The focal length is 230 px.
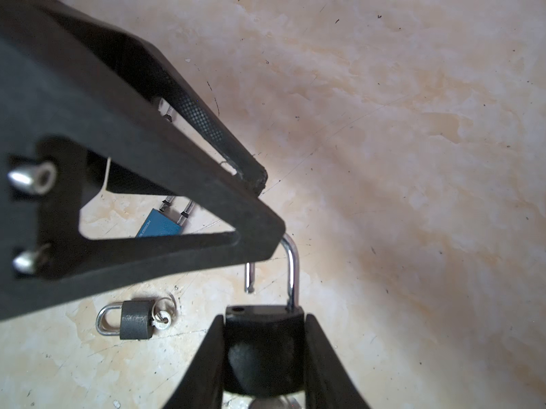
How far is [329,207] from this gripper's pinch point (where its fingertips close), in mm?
155

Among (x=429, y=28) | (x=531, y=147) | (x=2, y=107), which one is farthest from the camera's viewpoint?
(x=429, y=28)

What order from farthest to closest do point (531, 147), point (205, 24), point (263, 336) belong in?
point (205, 24) > point (531, 147) > point (263, 336)

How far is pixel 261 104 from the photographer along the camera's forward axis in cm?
25.7

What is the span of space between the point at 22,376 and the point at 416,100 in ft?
1.558

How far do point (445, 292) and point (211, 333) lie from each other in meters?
0.215

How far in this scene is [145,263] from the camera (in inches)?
2.55

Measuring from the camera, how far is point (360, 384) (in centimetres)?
19.8

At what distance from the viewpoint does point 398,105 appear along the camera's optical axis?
9.73 inches

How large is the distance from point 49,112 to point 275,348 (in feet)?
0.269

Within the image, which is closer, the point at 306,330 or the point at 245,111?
the point at 306,330

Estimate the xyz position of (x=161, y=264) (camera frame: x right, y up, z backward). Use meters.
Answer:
(-0.033, -0.017, -0.067)

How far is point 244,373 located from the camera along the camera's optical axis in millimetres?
78

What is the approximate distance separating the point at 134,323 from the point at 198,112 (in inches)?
7.88

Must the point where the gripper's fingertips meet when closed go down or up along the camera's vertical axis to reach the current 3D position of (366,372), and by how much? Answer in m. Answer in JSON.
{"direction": "down", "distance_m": 0.083}

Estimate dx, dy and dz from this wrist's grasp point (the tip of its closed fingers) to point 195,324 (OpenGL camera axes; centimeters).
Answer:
(-6.7, -5.8, -11.9)

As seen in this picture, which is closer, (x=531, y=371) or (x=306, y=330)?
(x=306, y=330)

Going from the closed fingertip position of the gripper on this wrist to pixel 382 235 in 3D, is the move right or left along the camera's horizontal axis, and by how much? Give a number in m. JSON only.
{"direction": "right", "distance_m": 0.108}

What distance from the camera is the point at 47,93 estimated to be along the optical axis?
3.7 centimetres

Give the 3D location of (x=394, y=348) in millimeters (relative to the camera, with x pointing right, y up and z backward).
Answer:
(102, -114, -202)

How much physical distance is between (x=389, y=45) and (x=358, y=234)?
0.204 meters

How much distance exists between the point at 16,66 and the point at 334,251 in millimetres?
220

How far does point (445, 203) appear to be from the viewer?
0.735 feet

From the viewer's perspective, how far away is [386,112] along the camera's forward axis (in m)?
0.246

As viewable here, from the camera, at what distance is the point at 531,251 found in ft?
0.697

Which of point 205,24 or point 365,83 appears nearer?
point 365,83

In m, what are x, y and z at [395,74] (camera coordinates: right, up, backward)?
(0.132, 0.133, -0.254)
